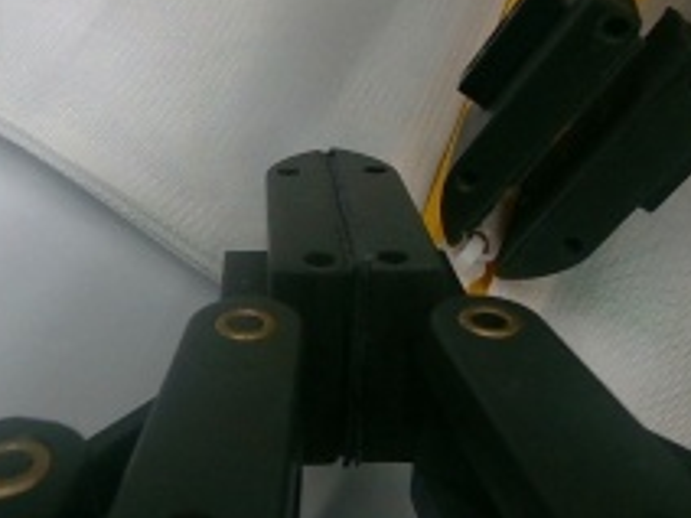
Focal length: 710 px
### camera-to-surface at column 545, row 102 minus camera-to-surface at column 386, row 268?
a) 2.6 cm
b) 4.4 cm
a

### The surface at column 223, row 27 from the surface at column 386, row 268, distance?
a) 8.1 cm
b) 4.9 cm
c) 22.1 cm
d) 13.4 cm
a

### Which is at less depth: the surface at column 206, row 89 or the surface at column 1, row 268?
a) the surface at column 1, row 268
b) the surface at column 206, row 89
a

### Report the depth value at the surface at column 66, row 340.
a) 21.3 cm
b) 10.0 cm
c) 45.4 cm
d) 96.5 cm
b

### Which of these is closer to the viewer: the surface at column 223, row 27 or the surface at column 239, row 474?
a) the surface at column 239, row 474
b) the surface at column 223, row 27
a

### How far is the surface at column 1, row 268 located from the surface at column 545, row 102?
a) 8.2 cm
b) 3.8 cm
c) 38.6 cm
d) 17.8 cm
a

